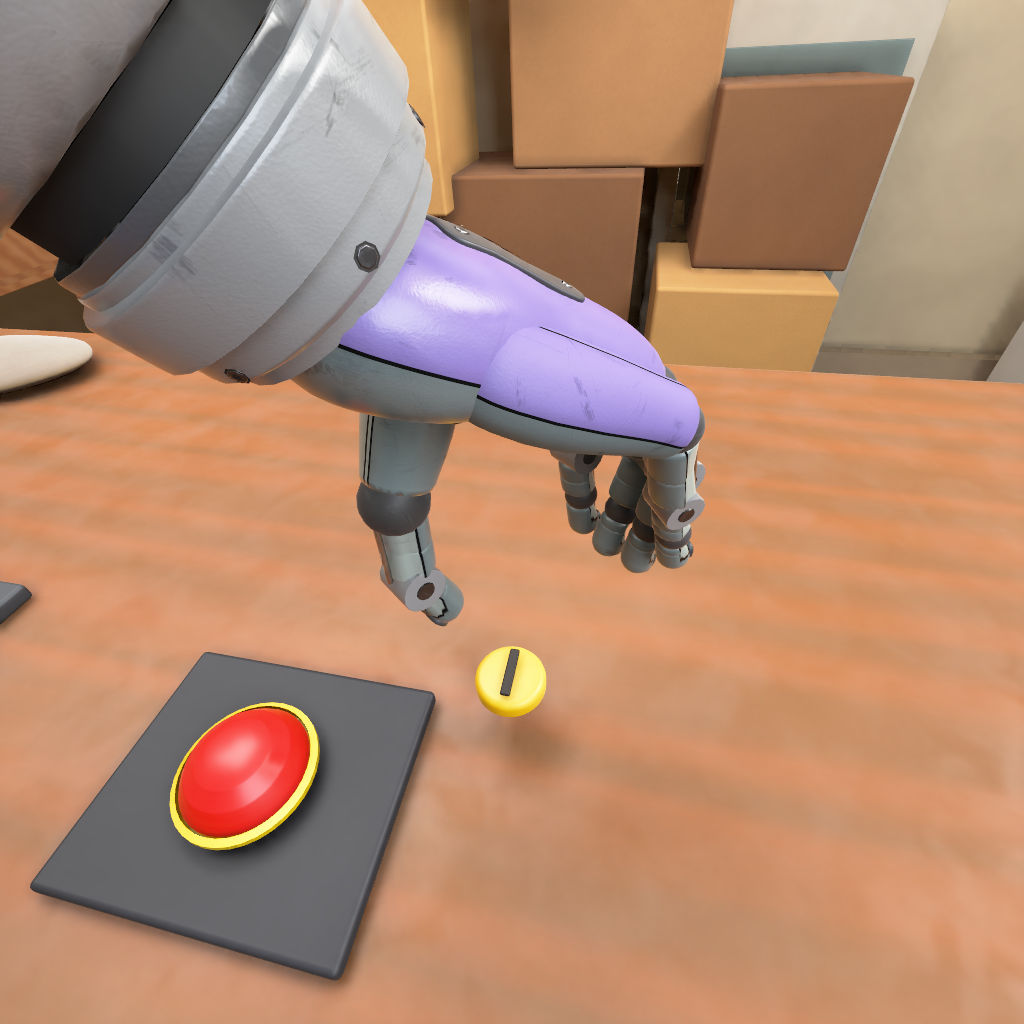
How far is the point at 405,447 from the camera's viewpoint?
0.14 m

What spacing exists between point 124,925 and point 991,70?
279.2cm

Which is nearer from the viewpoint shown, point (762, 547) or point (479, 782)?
point (479, 782)

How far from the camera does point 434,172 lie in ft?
5.15

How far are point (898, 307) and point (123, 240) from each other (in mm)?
2836

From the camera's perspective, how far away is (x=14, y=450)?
51.6 cm

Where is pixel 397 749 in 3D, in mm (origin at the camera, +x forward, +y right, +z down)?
(266, -59, 123)

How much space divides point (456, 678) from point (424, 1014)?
14.3cm

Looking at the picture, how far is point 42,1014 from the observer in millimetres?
203

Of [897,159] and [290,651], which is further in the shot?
[897,159]

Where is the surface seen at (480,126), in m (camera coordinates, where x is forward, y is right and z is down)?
(2.070, -0.127, -1.550)

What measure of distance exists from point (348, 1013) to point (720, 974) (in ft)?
0.48

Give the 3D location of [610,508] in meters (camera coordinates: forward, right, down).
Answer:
(0.210, 0.040, -0.001)

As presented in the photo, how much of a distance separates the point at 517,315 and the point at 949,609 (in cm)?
37.6

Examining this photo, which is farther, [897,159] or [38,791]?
[897,159]

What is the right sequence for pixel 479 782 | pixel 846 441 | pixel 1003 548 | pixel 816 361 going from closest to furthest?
pixel 479 782, pixel 1003 548, pixel 846 441, pixel 816 361

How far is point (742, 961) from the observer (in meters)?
0.21

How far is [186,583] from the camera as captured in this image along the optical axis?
372 millimetres

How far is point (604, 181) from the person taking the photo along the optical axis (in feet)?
5.12

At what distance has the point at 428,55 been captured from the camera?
1.39 metres

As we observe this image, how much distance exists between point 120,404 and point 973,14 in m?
2.59

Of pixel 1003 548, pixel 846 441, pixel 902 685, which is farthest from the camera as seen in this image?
pixel 846 441

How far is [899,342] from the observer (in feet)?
7.45
